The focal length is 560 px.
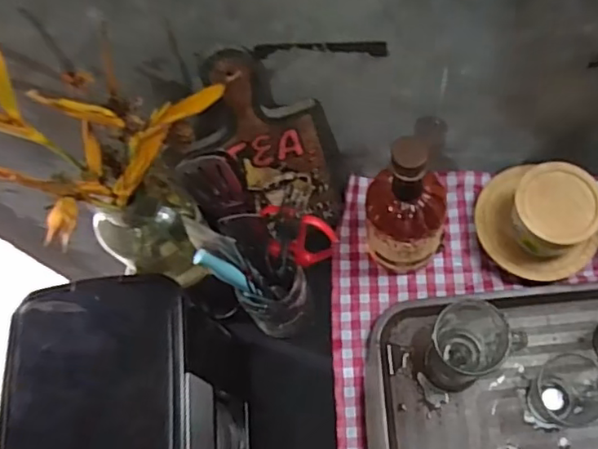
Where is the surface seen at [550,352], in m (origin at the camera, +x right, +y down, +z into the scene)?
(0.304, 0.154, 0.638)

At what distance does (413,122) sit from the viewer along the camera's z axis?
0.63 metres

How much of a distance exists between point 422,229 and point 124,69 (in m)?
0.33

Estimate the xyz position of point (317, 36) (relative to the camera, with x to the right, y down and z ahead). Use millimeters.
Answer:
(20, -170, 519)

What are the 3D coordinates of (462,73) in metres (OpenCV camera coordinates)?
(0.165, -0.151, 0.553)

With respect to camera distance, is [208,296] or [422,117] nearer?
[422,117]

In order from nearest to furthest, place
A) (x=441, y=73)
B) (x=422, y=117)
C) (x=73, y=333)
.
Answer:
(x=73, y=333)
(x=441, y=73)
(x=422, y=117)

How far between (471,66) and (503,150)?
0.18 metres

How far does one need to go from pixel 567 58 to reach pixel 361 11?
210 mm

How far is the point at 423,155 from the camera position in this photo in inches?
20.05

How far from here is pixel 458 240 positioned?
0.70m

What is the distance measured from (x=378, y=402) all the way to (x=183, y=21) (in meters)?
0.44

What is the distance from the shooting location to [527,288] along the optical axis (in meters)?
0.65

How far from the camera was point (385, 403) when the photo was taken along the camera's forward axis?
62.9cm

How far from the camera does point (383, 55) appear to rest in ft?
1.76

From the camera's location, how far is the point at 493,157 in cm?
70.2

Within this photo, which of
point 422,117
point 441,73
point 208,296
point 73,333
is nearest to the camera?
point 73,333

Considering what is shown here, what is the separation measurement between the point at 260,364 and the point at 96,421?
0.856 ft

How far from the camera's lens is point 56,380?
44.8 cm

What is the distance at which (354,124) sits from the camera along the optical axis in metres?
0.65

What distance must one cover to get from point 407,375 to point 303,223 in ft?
0.85

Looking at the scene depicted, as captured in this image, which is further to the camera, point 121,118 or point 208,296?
point 208,296
